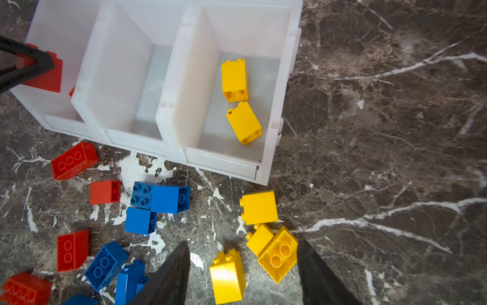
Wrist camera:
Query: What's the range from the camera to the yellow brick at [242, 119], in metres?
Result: 0.214
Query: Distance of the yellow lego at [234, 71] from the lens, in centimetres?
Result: 22.3
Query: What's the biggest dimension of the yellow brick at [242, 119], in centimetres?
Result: 4.7
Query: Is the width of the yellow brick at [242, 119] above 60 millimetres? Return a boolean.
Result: False
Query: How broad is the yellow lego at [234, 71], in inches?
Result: 1.3
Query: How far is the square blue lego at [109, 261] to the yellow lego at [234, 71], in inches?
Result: 11.7
